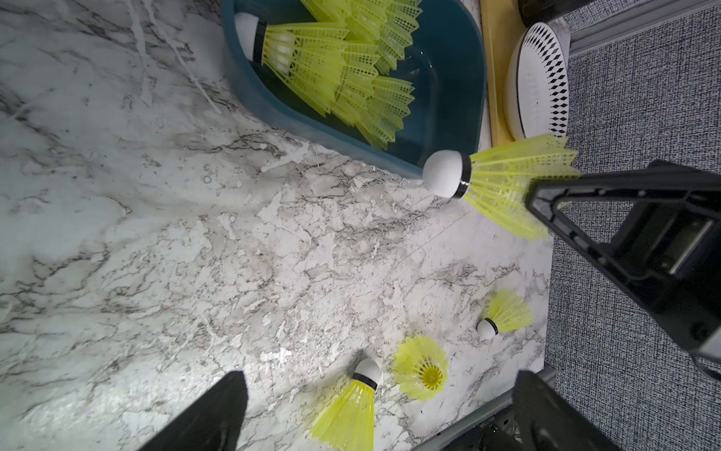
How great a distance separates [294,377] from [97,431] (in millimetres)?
126

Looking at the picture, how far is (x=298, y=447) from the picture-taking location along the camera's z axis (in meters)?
0.255

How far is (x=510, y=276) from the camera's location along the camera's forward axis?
472mm

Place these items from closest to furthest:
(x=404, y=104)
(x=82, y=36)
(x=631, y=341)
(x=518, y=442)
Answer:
(x=82, y=36), (x=404, y=104), (x=518, y=442), (x=631, y=341)

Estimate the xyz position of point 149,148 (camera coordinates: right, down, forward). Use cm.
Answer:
(-13.4, -4.6, 18.4)

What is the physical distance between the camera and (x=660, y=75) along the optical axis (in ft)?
1.709

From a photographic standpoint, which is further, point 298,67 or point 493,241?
point 493,241

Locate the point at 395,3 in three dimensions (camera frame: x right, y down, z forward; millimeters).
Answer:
(29, -168, 224)

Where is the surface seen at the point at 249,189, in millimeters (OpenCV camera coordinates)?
(-85, -26, 220)

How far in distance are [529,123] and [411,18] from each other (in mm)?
346

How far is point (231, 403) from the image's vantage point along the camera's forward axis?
0.088 meters

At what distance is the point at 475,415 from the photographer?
423mm

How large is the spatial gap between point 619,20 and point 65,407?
961 mm

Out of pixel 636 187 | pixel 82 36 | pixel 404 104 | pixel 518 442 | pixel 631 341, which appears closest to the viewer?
pixel 636 187

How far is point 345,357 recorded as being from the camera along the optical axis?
280 millimetres

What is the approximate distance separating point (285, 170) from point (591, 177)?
20.7cm

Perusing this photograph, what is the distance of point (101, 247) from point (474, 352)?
445 millimetres

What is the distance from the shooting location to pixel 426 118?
325 mm

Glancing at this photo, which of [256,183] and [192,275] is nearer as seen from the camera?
[192,275]

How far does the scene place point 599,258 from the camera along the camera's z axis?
0.135 m

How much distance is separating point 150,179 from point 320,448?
10.32 inches

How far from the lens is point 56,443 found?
0.550ft
